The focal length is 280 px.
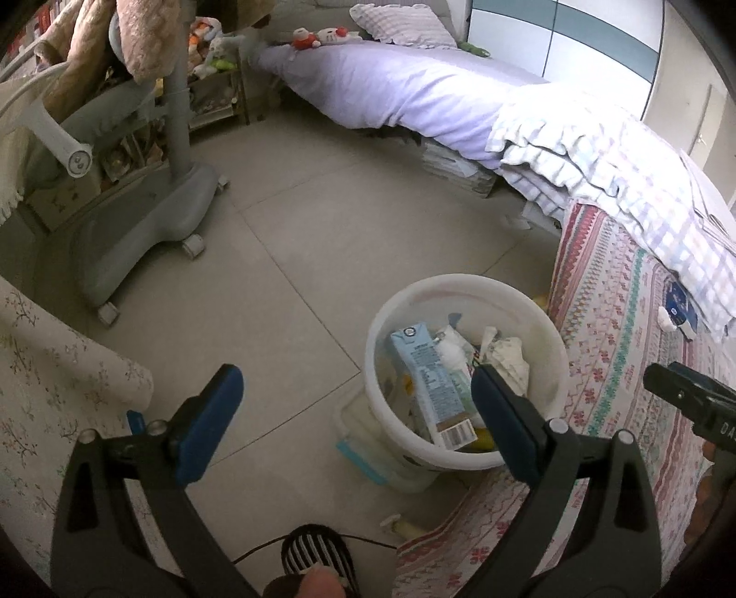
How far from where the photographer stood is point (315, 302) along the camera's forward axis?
59.4 centimetres

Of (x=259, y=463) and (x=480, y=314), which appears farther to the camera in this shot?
(x=259, y=463)

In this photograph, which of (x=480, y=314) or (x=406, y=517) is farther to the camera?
(x=406, y=517)

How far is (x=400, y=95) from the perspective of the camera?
629 mm

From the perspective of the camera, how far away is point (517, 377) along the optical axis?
230 millimetres

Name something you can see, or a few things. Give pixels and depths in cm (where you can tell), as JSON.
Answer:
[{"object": "purple bed", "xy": [405, 87], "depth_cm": 60.4}, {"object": "clear plastic box", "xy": [363, 441]}, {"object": "white round bin", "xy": [465, 294], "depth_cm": 27.8}, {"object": "light blue carton", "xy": [425, 368], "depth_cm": 22.2}, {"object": "grey wheeled stand", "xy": [152, 221], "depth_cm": 59.8}]

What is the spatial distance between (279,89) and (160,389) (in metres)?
1.51

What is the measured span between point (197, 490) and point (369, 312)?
501 mm

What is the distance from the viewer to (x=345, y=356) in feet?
1.73

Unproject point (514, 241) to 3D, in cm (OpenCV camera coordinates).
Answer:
(46.4, -14.2, 73.5)

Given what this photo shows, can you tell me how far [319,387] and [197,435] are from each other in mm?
445

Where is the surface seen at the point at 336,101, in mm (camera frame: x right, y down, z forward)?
(-73, -662, 839)

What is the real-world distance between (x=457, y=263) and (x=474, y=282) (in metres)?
0.43

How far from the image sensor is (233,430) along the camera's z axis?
1.416 feet

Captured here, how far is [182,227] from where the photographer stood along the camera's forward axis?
2.023 ft

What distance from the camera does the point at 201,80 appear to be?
0.89m

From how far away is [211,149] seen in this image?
3.407 ft

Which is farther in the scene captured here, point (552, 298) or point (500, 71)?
point (500, 71)
